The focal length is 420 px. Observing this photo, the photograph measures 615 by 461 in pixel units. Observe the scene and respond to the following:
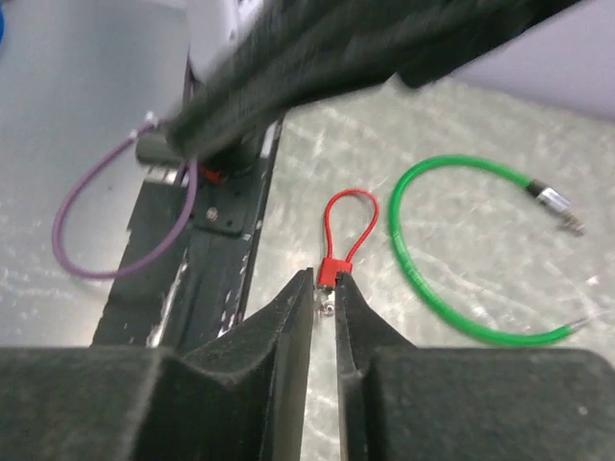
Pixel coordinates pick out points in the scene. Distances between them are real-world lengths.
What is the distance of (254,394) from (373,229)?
0.455m

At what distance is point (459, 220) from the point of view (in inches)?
20.74

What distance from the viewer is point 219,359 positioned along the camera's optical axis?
74 millimetres

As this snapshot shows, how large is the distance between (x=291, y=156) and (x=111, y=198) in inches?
8.24

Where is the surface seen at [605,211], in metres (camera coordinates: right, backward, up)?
(0.443, -0.583, 0.028)

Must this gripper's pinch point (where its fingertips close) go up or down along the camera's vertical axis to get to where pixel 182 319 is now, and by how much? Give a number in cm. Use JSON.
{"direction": "down", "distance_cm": 6.7}

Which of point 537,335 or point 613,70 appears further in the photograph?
point 613,70

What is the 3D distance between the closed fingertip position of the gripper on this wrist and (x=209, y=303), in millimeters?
296

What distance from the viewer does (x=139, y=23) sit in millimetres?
588

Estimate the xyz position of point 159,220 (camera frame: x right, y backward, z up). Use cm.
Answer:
(-15.4, -45.0, 1.1)

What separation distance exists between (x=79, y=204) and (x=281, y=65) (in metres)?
0.416

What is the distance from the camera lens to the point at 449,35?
8.9 cm

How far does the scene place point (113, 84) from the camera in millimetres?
529

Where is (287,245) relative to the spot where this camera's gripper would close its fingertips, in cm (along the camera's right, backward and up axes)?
(-2.7, -31.8, 0.2)

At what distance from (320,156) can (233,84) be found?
0.439m

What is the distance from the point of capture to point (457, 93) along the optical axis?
64.9 centimetres

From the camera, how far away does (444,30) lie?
0.087m

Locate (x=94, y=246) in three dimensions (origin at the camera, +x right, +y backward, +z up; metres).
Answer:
(-0.209, -0.426, -0.015)

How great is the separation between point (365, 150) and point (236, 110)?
467 mm

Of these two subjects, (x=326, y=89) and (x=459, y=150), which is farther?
(x=459, y=150)

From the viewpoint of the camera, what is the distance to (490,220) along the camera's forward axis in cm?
53.6

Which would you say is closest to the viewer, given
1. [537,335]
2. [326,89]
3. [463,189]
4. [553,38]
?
[326,89]

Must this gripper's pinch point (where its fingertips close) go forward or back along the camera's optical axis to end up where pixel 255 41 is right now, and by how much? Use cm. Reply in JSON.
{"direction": "back", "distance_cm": 4.9}

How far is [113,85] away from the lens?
0.528m

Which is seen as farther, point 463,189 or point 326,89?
point 463,189

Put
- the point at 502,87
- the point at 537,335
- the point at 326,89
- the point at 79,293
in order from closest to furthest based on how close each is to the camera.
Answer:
1. the point at 326,89
2. the point at 79,293
3. the point at 537,335
4. the point at 502,87
